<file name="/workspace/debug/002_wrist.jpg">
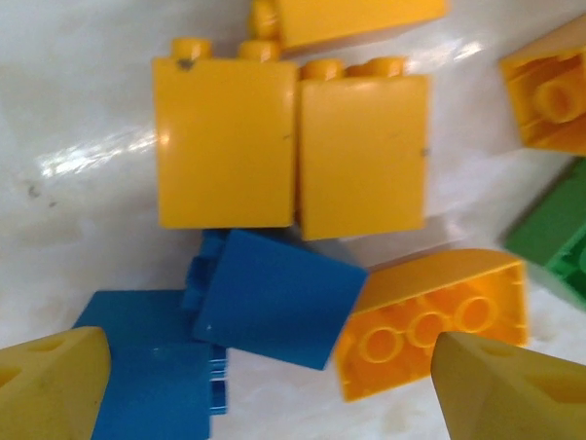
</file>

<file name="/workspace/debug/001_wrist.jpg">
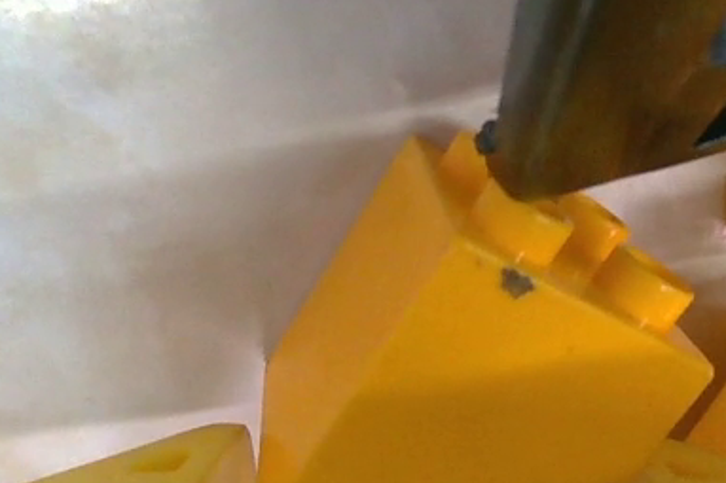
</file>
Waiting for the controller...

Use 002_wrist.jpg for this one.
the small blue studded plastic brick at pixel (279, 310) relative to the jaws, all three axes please Head 0 cm to the right, 0 cm up and 1 cm forward.
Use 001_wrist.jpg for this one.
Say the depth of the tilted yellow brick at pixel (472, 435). Around 8 cm.
